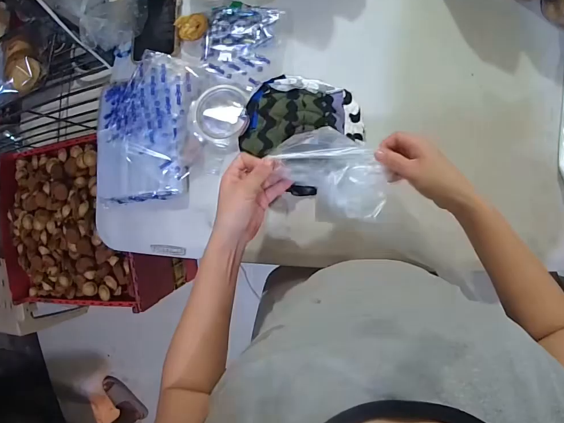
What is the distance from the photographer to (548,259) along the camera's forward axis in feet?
1.582

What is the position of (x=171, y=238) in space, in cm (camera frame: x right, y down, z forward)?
(-17.6, 4.3, 53.9)

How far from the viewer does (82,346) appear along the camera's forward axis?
1350 millimetres

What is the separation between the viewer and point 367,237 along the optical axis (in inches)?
19.38

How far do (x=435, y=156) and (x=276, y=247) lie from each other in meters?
0.270

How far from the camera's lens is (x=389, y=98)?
1.694ft

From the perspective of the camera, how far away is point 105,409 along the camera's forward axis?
1.332m

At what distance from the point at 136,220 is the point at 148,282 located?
35.6 cm

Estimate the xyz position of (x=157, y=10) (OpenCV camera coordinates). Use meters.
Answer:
(-0.229, -0.345, 0.515)

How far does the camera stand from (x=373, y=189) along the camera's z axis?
1.324 ft

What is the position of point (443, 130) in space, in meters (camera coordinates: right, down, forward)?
(0.252, -0.130, 0.504)

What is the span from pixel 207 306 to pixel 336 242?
21.8 cm

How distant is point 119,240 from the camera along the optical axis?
0.541m

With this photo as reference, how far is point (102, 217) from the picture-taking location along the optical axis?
543 millimetres

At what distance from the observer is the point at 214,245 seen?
15.78 inches

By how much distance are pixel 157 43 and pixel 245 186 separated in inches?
12.60
